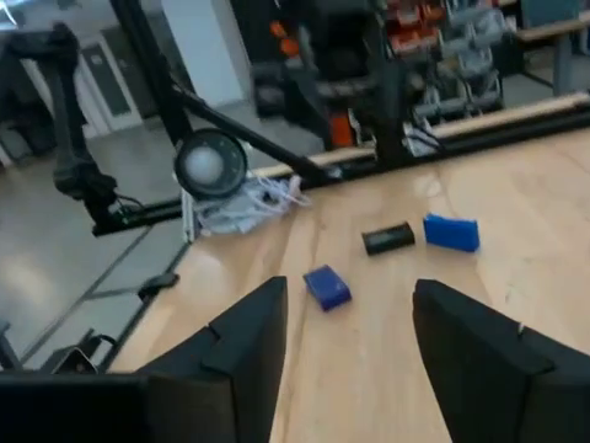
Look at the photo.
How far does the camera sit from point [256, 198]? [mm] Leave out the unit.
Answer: 660
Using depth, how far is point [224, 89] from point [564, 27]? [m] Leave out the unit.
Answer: 4.095
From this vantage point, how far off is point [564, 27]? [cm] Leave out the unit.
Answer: 178.5
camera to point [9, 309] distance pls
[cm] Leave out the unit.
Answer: 270.8
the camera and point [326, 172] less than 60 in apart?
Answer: yes
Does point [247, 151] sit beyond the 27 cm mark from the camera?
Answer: yes
